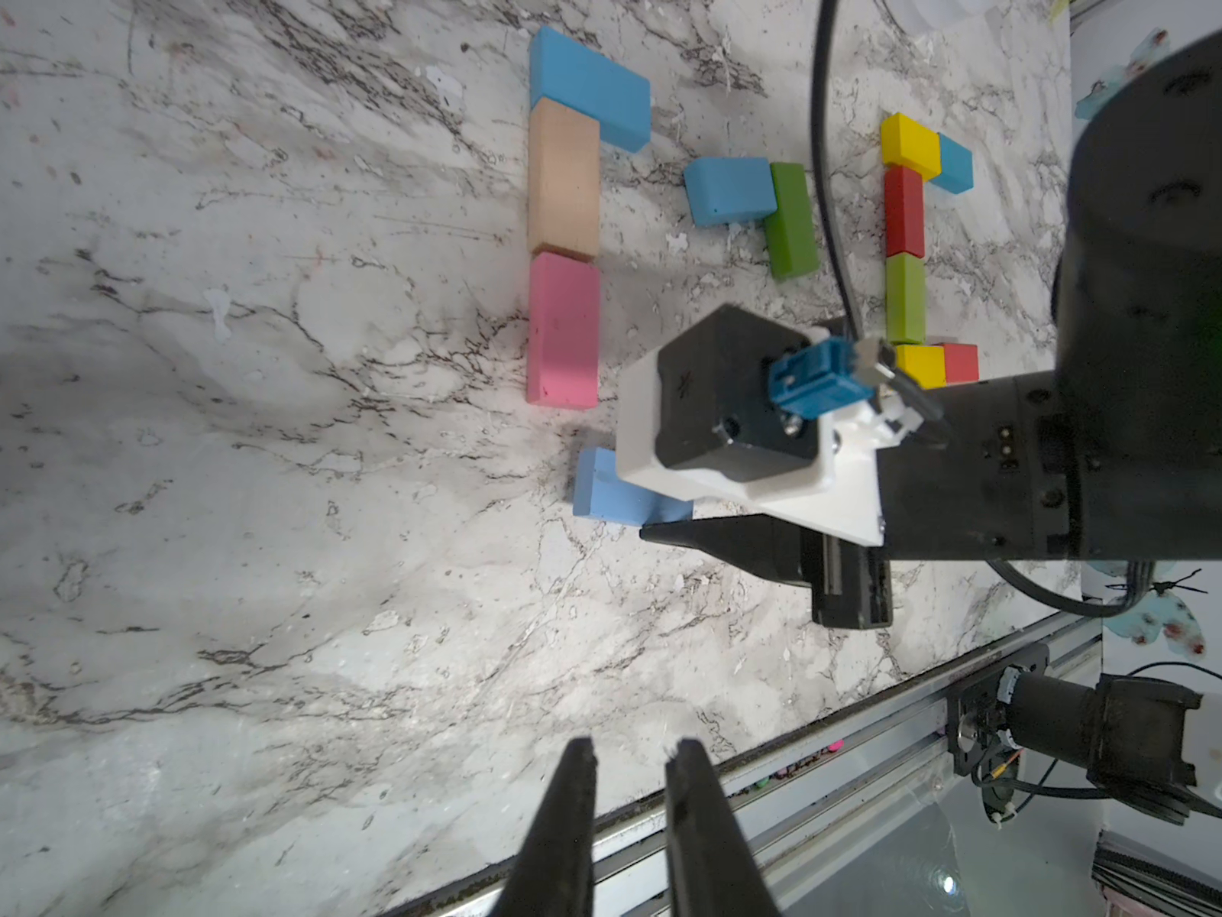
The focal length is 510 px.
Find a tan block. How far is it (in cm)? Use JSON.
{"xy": [564, 221], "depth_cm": 22.5}
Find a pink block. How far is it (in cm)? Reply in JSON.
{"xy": [564, 281], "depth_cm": 22.2}
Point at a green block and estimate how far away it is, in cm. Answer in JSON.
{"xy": [787, 224], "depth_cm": 30.6}
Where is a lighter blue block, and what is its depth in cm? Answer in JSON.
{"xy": [604, 498], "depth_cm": 22.1}
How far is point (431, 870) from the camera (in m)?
0.21
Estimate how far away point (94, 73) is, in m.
0.15
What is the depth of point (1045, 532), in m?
0.14
